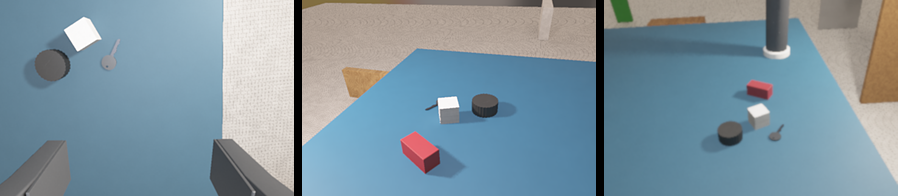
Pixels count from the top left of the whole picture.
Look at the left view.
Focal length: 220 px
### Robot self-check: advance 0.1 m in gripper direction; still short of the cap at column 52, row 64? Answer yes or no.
Yes

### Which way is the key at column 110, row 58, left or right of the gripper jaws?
The answer is left.

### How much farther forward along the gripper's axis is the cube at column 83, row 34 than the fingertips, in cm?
26.4 cm forward.

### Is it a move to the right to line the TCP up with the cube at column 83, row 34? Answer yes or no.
No

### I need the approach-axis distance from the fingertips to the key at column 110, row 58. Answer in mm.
297 mm along the approach axis.

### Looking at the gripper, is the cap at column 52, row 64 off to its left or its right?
My answer: left.

